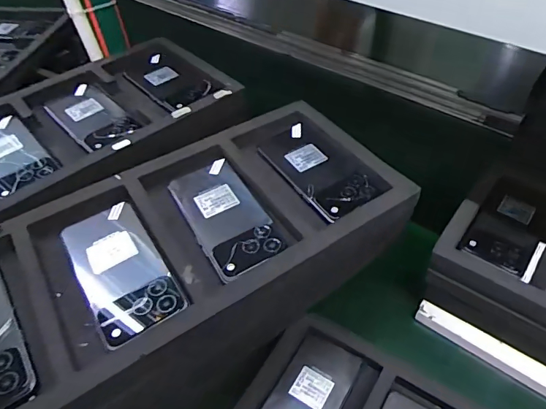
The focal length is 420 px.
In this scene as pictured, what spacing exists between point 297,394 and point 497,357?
0.236 m

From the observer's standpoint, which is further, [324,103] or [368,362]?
[324,103]

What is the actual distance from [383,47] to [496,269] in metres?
1.070

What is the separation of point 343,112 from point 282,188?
0.341m

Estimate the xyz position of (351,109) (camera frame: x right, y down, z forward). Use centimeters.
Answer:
(14.3, -17.3, 75.6)

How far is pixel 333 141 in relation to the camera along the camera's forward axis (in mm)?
506

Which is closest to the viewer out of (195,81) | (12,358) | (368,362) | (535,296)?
(12,358)

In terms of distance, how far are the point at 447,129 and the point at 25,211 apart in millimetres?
667

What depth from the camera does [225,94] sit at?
586 mm

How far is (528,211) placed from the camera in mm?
515

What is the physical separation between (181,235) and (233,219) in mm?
54

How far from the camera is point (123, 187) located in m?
0.485

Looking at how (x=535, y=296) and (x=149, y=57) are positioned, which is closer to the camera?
(x=535, y=296)

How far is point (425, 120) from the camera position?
30.00 inches

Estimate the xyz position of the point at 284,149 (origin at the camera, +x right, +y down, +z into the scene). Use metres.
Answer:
(0.015, -0.067, 0.517)

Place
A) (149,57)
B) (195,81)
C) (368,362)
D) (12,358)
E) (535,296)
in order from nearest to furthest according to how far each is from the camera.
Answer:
(12,358) → (535,296) → (368,362) → (195,81) → (149,57)

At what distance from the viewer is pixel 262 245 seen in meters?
0.416

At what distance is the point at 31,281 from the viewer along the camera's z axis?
1.391 feet

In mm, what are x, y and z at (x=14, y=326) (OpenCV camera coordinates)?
(-226, 108, 393)

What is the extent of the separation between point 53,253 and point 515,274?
492 millimetres

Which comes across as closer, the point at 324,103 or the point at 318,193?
the point at 318,193

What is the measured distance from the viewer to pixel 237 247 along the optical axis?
411 mm

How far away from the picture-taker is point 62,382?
34.3cm
